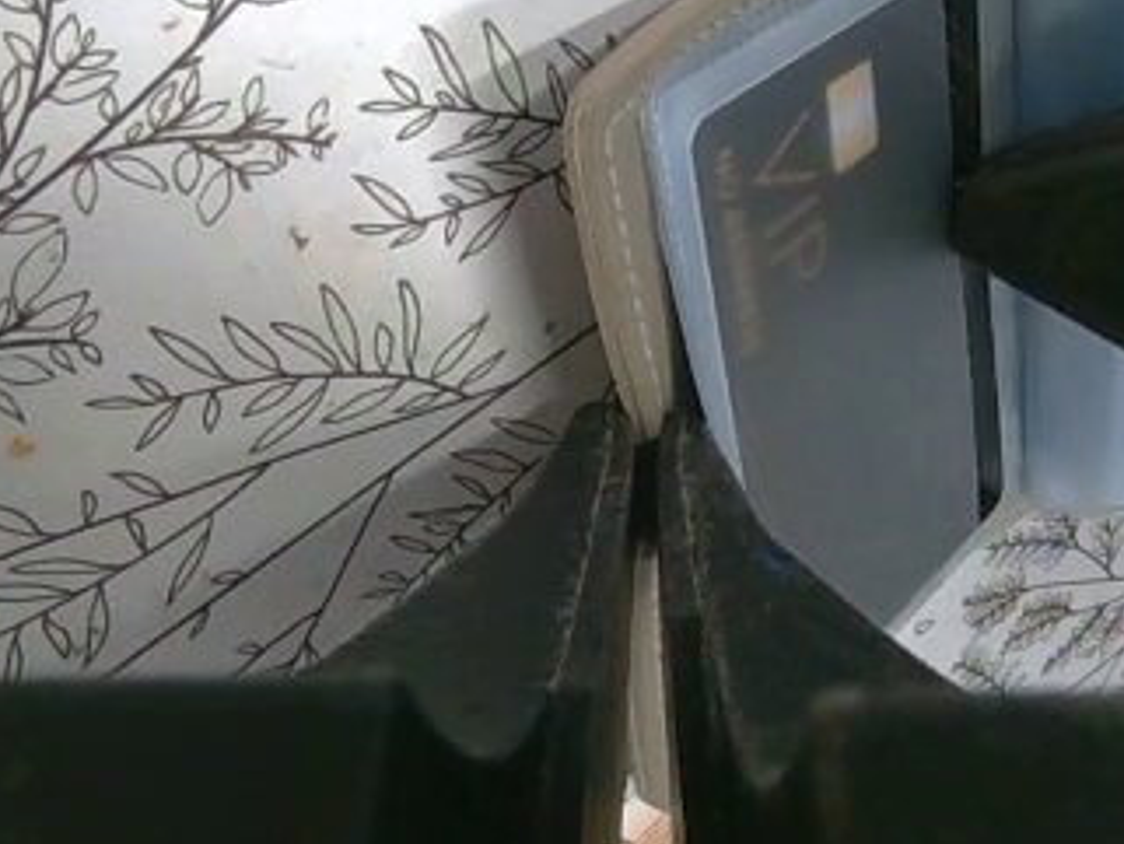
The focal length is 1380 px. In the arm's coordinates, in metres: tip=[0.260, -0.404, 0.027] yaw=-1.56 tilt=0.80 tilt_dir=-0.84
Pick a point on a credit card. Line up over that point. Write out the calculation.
Credit card: pixel (845, 306)
Going straight down, the gripper lands at: (590, 411)
Error right in the picture: about 0.027 m
Error up in the picture: about 0.010 m
Picture right, in the arm's axes = (cos(yaw), sin(yaw)) = (cos(-1.56), sin(-1.56)) = (0.011, -1.000)
Picture up, in the arm's axes = (-sin(yaw), cos(yaw)) = (1.000, 0.011)
Move = error right * picture right + error up * picture up = 0.027 * (0.011, -1.000) + 0.010 * (1.000, 0.011) = (0.010, -0.027) m
Goal = tip + move = (0.260, -0.404) + (0.010, -0.027) = (0.270, -0.431) m
Length of the move = sqrt(0.010^2 + (-0.027)^2) = 0.029 m
Lined up to begin with (within 0.02 m)? 0.029 >= 0.02, so no
